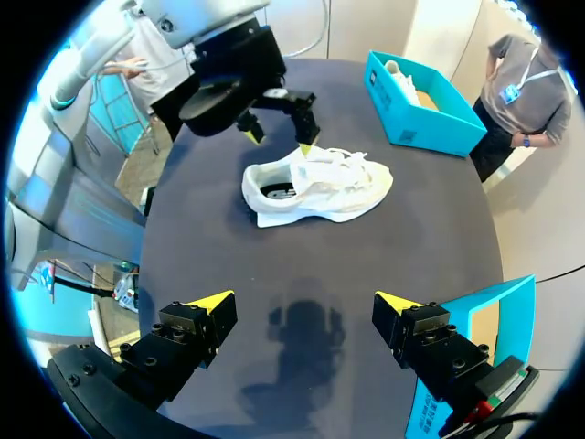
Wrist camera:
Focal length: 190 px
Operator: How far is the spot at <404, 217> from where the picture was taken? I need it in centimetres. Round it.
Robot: Somewhere near 38cm.
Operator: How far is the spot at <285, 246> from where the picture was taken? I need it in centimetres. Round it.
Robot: Somewhere near 36cm.
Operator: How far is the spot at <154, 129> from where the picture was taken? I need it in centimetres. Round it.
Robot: Somewhere near 162cm.
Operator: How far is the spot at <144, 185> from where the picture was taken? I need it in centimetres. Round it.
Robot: Somewhere near 135cm.
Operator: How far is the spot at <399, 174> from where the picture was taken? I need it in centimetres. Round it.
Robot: Somewhere near 41cm.
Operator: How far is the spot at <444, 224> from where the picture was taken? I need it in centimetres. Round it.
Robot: Somewhere near 37cm.
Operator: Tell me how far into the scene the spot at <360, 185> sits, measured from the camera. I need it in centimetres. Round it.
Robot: Somewhere near 32cm.
